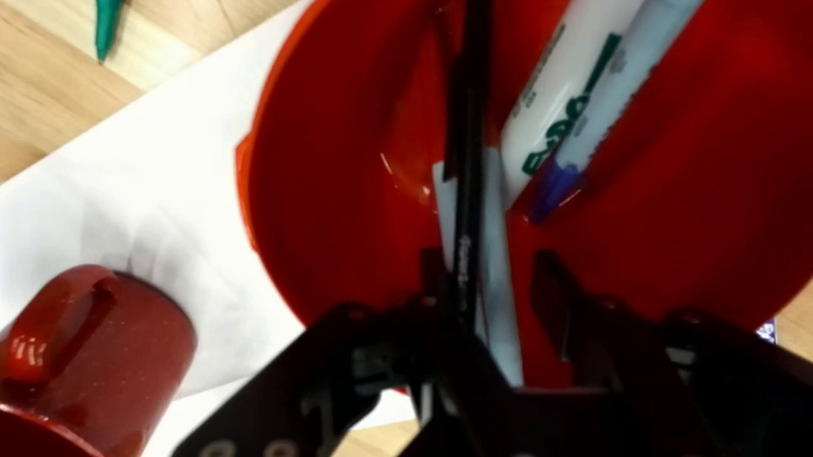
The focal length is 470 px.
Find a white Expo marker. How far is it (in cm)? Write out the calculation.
Pixel: (540, 127)
Opposite edges: (530, 78), (583, 108)
Span in the image = √((583 - 530)² + (108 - 78)²) = 61 px
Physical span ≈ 1.8 cm
Distance from the camera = focal length × physical span / span in the image = 470 × 1.8 / 61 = 13.9 cm
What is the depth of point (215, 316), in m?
0.243
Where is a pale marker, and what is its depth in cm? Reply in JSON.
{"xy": [610, 96], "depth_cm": 11.7}
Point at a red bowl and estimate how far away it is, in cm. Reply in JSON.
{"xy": [711, 229], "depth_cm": 14.1}
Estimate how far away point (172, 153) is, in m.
0.195
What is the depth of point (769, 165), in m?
0.125
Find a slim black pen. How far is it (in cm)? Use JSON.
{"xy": [469, 190], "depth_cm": 13.8}
